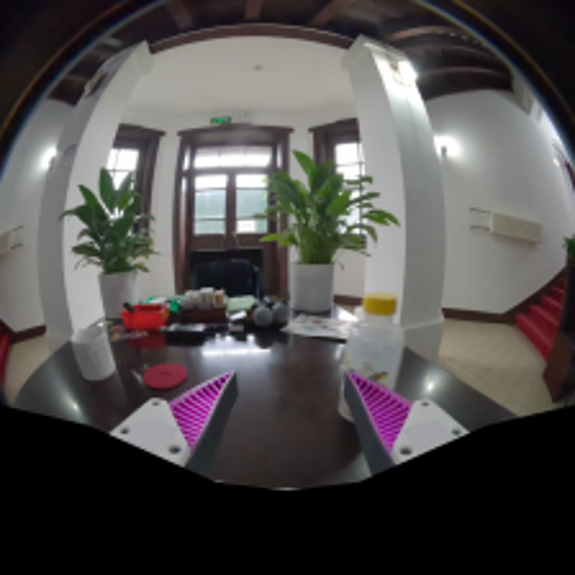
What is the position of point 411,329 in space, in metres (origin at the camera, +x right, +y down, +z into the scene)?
(0.780, 0.271, 1.245)

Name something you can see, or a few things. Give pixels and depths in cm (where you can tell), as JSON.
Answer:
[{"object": "dark table", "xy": [283, 386], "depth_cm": 33.6}, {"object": "white cup", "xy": [93, 350]}]

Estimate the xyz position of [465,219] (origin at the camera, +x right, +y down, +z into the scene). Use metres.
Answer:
(2.277, -0.862, 2.081)

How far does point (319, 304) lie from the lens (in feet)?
2.431

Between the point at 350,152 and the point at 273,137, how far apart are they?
4.356ft

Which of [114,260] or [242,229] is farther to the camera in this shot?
[242,229]

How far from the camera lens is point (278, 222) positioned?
3497 mm

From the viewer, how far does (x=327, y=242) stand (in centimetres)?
75.5

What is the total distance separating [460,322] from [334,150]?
3.343 meters

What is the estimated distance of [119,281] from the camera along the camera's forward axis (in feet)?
1.895

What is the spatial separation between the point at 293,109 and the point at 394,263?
329.9 centimetres

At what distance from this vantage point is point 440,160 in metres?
2.122

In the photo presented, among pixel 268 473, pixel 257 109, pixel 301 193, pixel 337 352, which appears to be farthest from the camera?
pixel 257 109

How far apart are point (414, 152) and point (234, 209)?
120.34 inches

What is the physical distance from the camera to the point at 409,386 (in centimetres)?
30.4

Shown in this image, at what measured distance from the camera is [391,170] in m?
1.143

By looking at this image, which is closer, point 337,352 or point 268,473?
point 268,473

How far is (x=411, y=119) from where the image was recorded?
3.263 feet
